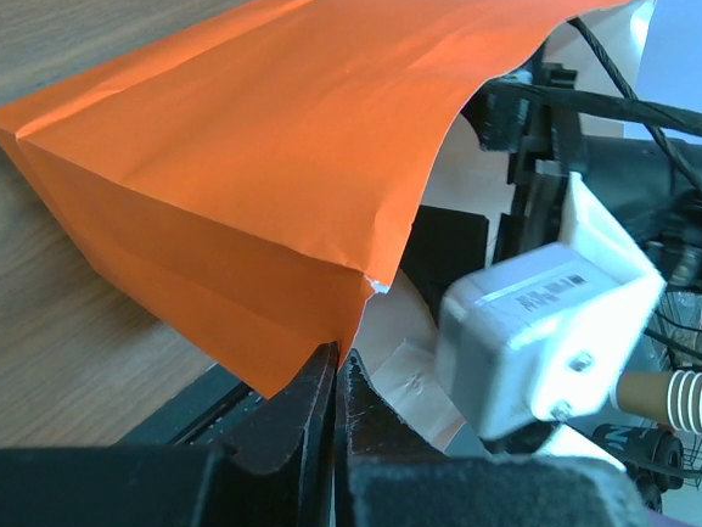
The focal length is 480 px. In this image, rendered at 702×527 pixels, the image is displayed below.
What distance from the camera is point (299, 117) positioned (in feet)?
0.540

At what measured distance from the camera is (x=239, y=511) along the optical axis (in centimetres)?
4.2

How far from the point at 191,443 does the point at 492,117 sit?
0.319 meters

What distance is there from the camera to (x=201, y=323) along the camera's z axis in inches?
7.39

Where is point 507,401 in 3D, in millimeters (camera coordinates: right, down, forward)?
(39, 34, 114)

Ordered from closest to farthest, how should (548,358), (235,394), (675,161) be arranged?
(548,358) → (675,161) → (235,394)

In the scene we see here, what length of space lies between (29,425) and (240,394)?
0.468ft

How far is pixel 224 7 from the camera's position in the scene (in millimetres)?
391

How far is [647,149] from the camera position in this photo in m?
0.171

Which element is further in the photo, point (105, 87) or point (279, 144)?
point (105, 87)

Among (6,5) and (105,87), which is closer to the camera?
(105,87)

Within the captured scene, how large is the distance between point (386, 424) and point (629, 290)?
7.2 centimetres

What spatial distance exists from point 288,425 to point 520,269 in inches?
2.97

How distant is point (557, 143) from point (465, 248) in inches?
3.53

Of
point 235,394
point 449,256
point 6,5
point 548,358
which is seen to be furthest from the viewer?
point 235,394

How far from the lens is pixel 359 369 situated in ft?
0.376

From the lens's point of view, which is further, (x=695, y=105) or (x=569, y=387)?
(x=695, y=105)

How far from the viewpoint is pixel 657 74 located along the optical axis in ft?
2.097

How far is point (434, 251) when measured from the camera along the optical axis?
0.243 m

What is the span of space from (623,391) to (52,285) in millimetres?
788

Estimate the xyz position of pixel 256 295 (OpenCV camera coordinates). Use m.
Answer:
(-0.030, 0.010, 0.152)

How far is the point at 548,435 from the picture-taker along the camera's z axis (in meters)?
0.136

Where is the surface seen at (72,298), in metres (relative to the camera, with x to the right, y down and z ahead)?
(-0.186, 0.024, 0.319)
